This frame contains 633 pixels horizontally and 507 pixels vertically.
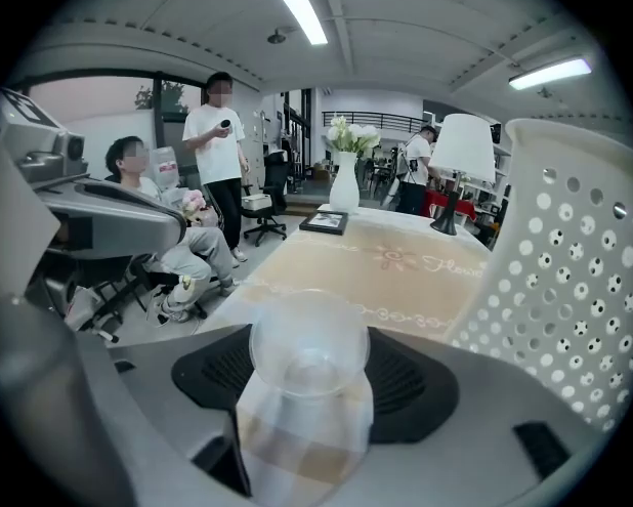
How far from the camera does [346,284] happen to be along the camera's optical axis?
0.231m

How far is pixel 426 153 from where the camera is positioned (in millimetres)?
1331

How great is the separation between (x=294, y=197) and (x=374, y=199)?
1.997m

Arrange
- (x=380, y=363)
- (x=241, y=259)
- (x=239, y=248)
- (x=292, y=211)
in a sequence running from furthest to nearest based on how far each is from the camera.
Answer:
(x=292, y=211) → (x=239, y=248) → (x=241, y=259) → (x=380, y=363)

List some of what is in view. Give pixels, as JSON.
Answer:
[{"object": "clear plastic cup", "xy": [309, 353]}]

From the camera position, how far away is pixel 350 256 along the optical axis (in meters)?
0.297

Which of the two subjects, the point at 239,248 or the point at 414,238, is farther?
the point at 239,248

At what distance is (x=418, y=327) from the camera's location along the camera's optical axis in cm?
16.3

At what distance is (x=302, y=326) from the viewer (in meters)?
0.093

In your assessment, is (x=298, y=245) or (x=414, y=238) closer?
(x=298, y=245)

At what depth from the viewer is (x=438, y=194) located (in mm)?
1571

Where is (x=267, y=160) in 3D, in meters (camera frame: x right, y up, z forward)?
(-0.684, 1.320, 1.937)

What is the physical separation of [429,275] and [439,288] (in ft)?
0.116

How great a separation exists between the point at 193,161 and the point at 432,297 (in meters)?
3.172

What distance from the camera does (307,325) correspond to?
93 mm

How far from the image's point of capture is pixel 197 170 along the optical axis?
2001mm

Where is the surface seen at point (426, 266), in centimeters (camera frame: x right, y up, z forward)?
(21.8, -2.7, 27.0)

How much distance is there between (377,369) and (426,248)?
363mm
